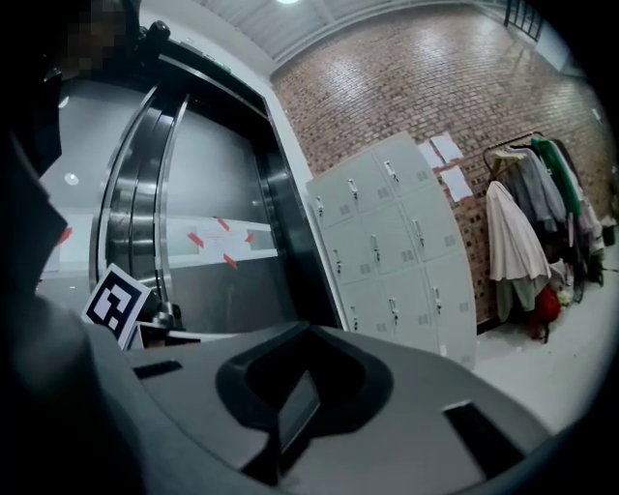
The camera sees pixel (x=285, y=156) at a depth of 1117 millimeters.
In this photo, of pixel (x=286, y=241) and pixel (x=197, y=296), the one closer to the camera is pixel (x=197, y=296).
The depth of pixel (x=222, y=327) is 536 millimeters.
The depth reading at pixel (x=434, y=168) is 986 millimeters.
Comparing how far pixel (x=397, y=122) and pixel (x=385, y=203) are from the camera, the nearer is pixel (x=385, y=203).
